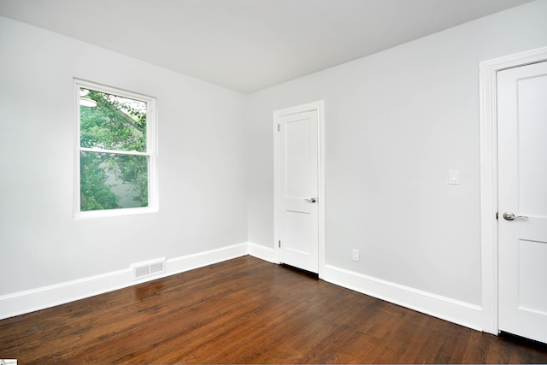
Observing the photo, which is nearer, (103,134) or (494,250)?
(494,250)

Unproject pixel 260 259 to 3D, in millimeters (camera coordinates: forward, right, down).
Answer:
(4352, -218, 1263)

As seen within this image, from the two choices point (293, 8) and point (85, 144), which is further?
point (85, 144)

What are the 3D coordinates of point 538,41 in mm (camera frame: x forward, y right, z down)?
(2109, 2113, -1123)

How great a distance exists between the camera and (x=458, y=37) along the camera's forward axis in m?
2.47

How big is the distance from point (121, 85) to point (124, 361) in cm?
287

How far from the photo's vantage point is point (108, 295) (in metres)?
2.98

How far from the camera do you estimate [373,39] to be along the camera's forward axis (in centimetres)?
275

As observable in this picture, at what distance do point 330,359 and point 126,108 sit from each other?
11.4 ft

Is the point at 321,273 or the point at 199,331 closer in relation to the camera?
the point at 199,331

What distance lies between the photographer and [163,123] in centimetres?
357

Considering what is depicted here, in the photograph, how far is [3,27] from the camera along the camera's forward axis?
2455 millimetres

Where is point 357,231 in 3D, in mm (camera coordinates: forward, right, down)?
(3205, 1018, 589)

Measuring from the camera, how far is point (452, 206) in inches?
99.5

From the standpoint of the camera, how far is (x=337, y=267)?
3.38m

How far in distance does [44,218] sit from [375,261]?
3.55 m

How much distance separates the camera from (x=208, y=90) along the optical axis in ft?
13.3

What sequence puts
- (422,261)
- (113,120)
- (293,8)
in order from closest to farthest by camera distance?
(293,8), (422,261), (113,120)

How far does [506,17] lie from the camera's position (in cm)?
224

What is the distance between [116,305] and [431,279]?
3220 mm

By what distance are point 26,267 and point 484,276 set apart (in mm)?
4277

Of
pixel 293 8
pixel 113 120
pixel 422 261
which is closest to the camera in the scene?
pixel 293 8

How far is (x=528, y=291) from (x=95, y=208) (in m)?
4.31
